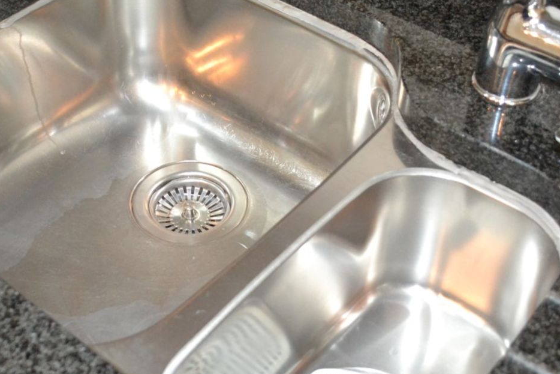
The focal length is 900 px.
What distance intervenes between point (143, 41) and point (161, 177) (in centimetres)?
18

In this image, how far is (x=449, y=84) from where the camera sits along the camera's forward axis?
2.79 ft

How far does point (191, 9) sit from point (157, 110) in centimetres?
13

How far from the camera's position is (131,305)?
0.91 m

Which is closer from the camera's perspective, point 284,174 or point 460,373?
point 460,373

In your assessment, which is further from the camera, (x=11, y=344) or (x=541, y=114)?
(x=541, y=114)

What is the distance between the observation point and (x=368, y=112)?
3.17 feet

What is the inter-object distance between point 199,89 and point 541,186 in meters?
0.47

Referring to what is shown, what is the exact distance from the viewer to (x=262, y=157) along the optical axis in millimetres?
1062

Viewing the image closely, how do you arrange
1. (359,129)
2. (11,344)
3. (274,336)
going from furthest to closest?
(359,129) > (274,336) > (11,344)

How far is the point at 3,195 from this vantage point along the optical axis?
0.99 metres

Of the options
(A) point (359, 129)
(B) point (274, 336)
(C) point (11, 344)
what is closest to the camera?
(C) point (11, 344)

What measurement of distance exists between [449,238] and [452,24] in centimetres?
23

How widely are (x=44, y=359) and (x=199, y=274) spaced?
35 cm

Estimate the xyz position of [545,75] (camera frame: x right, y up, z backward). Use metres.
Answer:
(0.23, 0.10, -0.79)

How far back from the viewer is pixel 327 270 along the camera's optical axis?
0.84 m

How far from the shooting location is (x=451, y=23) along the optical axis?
0.93 metres

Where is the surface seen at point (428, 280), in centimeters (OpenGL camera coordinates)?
(15, -9, -90)

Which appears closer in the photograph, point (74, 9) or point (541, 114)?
point (541, 114)

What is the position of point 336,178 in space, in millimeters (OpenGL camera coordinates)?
(51, 8, -819)

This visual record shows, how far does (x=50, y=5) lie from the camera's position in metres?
0.99

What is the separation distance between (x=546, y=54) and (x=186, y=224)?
17.1 inches

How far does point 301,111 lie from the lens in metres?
1.03
